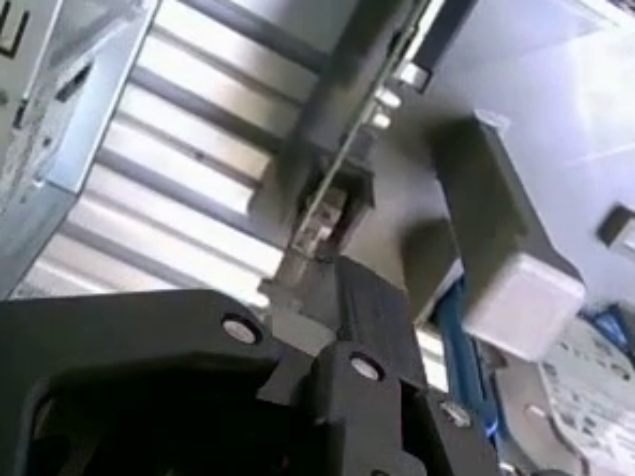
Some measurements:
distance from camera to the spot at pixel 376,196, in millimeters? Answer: approx. 371 mm
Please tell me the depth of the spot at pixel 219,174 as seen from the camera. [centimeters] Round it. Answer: approx. 37 cm
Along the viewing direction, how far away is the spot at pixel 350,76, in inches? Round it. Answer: approx. 14 in
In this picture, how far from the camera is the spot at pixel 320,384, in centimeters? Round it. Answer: approx. 11 cm
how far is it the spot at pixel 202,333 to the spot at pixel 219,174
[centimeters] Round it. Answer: approx. 27 cm
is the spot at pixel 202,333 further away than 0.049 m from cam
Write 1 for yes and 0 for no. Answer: 1
